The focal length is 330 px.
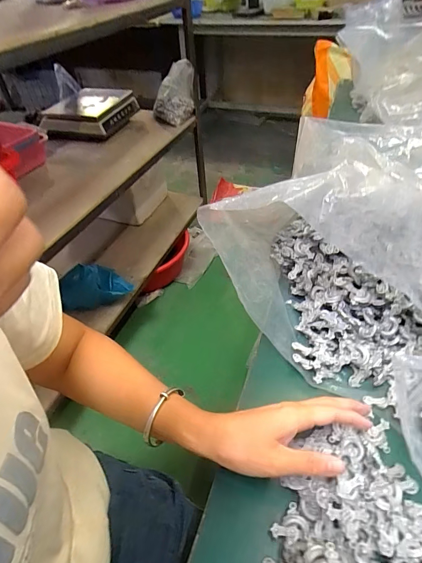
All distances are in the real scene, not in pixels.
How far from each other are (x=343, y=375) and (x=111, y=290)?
0.88 m

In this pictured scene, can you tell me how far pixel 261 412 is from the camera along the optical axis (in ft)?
0.93

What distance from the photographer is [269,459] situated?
0.853 ft

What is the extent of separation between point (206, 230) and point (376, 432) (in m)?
0.27

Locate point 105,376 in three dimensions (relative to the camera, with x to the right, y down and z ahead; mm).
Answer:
(-111, 99, 347)

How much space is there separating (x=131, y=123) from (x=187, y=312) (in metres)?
0.81

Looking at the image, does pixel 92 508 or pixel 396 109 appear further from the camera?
pixel 396 109

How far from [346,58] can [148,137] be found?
29.75 inches

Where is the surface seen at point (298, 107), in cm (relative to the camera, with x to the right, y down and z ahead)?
(63.5, -126.6, 242.1)

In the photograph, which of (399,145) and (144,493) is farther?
(399,145)

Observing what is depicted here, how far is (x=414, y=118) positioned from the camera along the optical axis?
727mm

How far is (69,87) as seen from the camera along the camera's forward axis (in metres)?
1.50

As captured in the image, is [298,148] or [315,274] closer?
[315,274]

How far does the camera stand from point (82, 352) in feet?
1.19

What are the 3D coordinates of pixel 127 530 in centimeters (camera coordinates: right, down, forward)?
(-8.9, 26.5, 35.3)

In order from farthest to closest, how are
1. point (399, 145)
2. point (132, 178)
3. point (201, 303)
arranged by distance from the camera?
point (201, 303) > point (132, 178) > point (399, 145)

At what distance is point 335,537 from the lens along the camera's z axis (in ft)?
0.85

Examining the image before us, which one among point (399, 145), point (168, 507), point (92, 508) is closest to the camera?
point (92, 508)

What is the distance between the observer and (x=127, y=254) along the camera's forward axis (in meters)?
1.42

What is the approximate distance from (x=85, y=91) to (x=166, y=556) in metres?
1.70

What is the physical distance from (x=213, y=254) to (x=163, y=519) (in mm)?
1297

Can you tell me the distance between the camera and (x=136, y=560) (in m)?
0.34

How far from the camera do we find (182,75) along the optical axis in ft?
4.56
